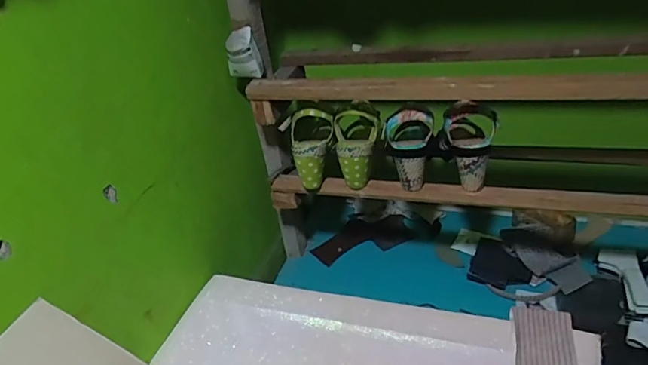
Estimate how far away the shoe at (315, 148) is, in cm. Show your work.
Edge pixels: (311, 107), (311, 191)
Actual size across the view ≈ 15.0 cm
Size in the image = 191 − 107 = 84 px
Focal length ≈ 470 px
Depth = focal length × actual size ÷ size in the image = 470 × 15.0 ÷ 84 = 83.9 cm
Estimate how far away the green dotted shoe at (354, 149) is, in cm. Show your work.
Edge pixels: (364, 111), (348, 188)
Actual size across the view ≈ 13.8 cm
Size in the image = √((364 − 348)² + (188 − 111)²) = 79 px
Depth = focal length × actual size ÷ size in the image = 470 × 13.8 ÷ 79 = 82.1 cm
